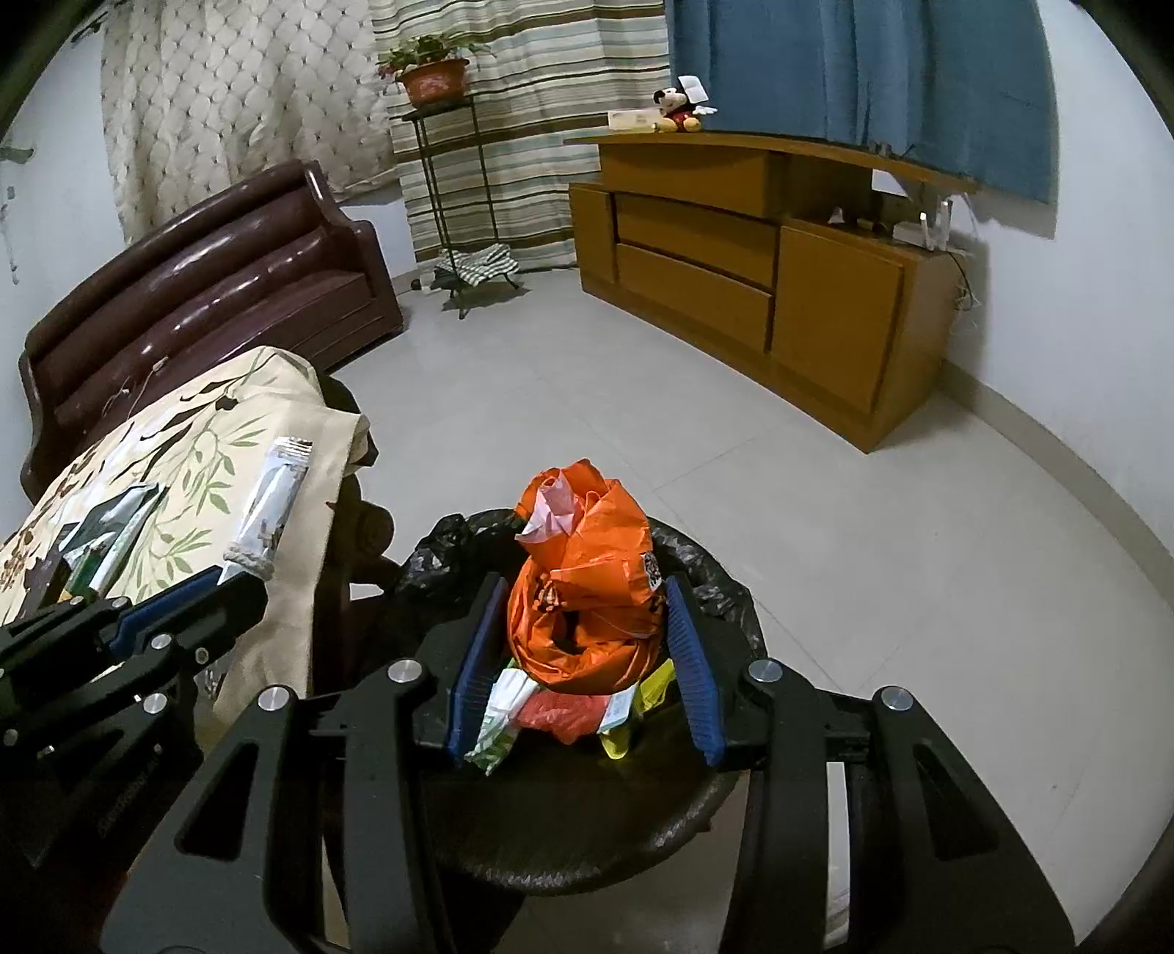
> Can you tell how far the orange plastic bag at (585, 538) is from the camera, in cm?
10.8 cm
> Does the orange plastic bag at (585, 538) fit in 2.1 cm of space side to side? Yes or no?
no
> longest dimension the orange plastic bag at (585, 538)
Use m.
0.059 m
